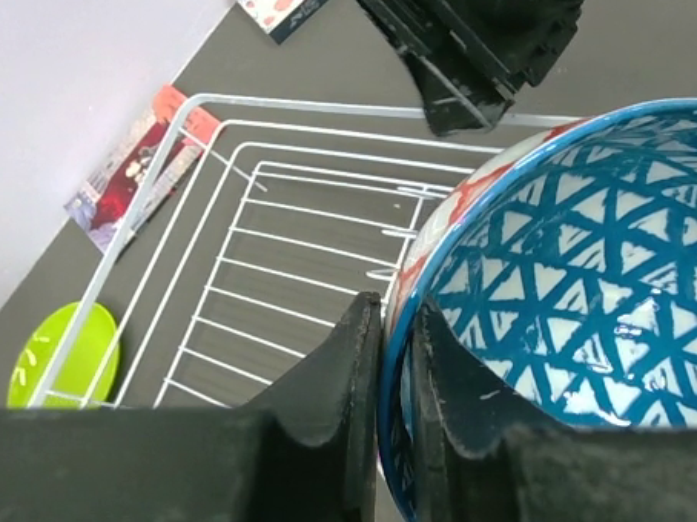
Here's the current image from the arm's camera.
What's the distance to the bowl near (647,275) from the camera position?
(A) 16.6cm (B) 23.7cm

(A) 16.6cm

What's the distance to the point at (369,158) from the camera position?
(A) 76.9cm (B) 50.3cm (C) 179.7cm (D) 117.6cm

(B) 50.3cm

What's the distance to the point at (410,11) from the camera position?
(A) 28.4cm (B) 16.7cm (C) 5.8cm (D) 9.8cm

(A) 28.4cm

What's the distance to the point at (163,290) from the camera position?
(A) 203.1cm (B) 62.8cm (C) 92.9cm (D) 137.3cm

(B) 62.8cm

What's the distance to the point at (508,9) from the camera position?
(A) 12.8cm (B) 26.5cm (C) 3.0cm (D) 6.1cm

(B) 26.5cm

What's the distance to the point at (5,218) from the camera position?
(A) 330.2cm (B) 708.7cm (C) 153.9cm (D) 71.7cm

(D) 71.7cm

